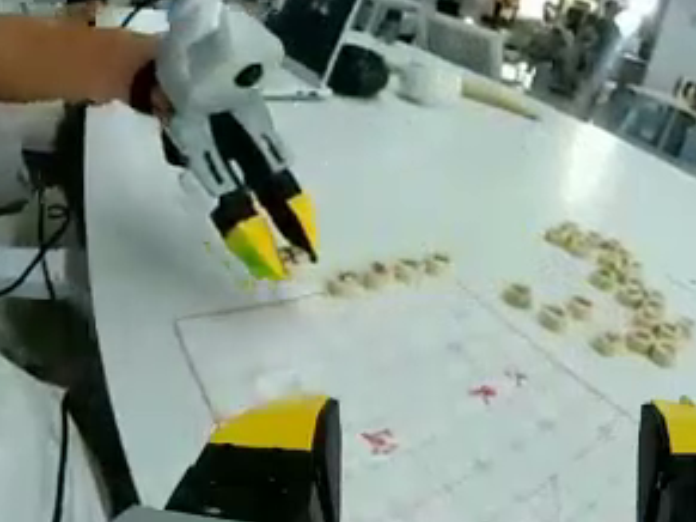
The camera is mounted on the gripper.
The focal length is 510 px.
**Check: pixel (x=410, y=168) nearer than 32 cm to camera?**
nope

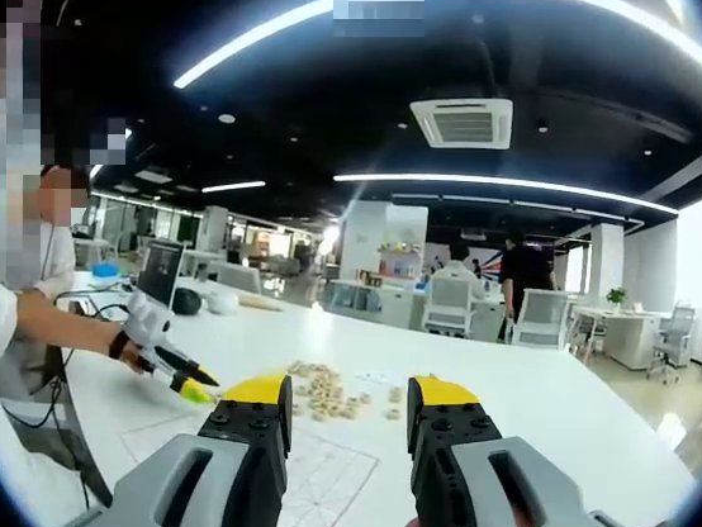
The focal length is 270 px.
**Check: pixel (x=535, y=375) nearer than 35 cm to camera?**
nope

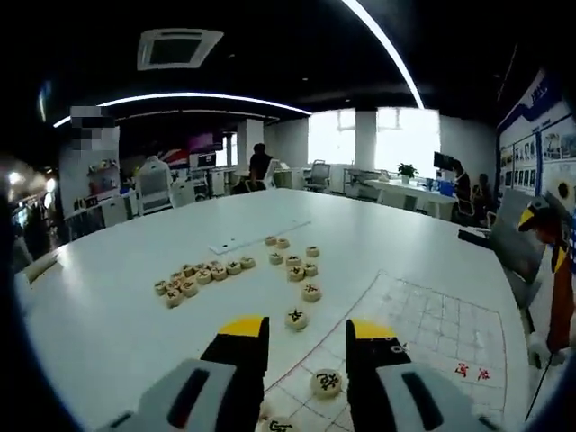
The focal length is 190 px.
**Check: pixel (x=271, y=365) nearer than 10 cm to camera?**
nope

